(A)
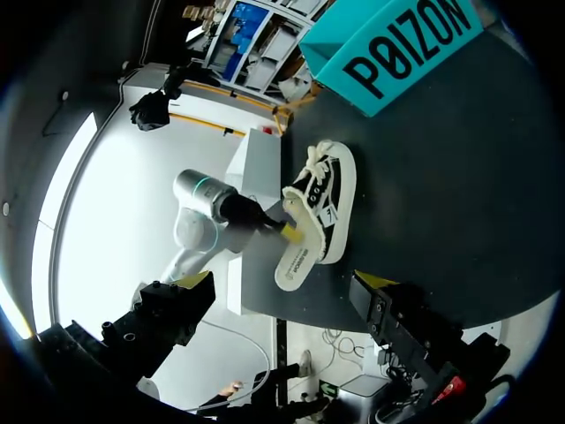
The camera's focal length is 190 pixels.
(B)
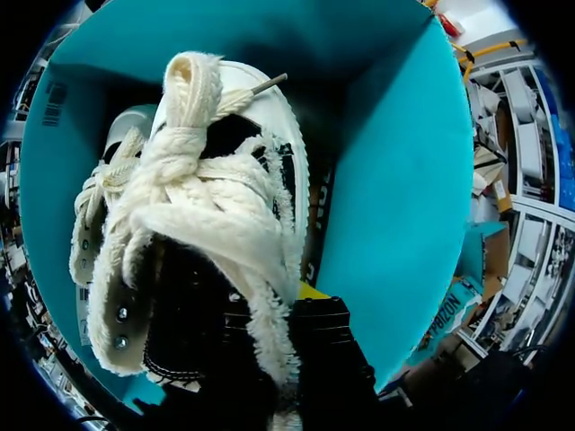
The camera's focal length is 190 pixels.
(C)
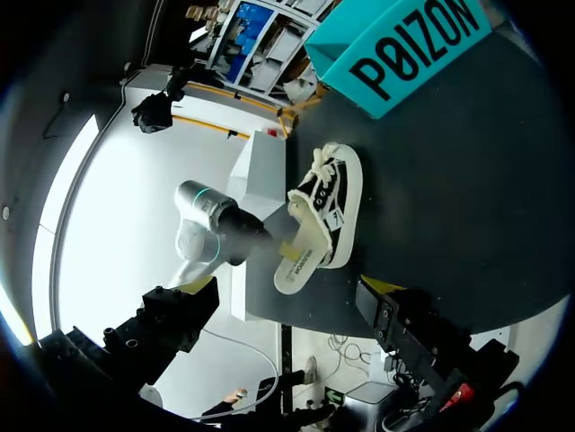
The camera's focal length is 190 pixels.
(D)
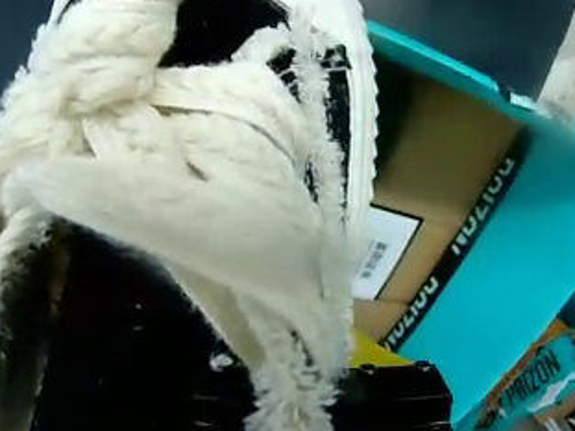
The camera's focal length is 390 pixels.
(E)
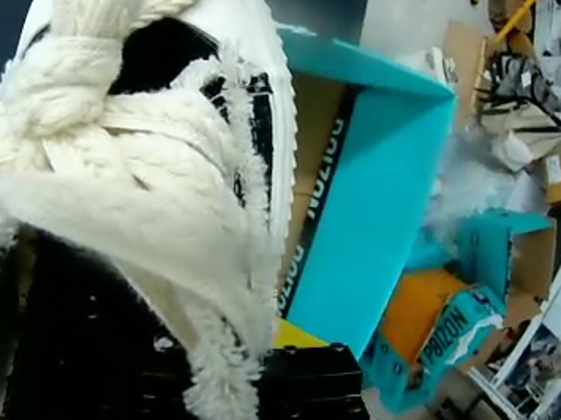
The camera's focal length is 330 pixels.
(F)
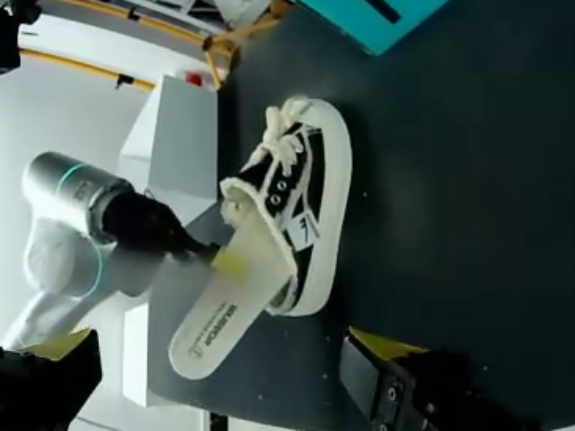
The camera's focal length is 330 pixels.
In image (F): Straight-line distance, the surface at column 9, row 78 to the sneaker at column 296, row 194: 222.3cm.
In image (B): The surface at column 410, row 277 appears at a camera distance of 7.9cm.
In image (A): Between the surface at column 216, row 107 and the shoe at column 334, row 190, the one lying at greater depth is the surface at column 216, row 107.
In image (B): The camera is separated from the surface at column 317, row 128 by 17.8cm.
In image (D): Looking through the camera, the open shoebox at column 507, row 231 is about 32.9cm away.
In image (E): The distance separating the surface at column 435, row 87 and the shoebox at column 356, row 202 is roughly 13.9cm.
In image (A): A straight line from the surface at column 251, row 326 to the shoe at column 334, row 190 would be 171.8cm long.
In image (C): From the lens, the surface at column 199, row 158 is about 183.2cm away.
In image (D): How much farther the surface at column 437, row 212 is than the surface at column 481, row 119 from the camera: 5.0cm.
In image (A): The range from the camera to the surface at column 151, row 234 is 136.1cm.
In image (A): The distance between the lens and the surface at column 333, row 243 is 33.5cm.
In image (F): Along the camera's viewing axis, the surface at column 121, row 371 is 139.7cm out.
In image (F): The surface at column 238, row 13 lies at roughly 228.9cm from the camera.
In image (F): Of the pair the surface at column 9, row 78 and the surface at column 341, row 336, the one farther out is the surface at column 9, row 78.
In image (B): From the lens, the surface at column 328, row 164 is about 17.8cm away.
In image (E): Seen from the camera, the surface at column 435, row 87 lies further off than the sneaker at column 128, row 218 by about 17.1cm.
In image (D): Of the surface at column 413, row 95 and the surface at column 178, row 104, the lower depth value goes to the surface at column 178, row 104.
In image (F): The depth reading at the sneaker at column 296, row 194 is 34.3cm.
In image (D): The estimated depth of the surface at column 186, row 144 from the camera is 6.2cm.
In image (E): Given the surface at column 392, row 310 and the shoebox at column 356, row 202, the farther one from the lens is the surface at column 392, row 310.
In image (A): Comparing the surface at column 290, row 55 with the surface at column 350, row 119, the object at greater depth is the surface at column 290, row 55.
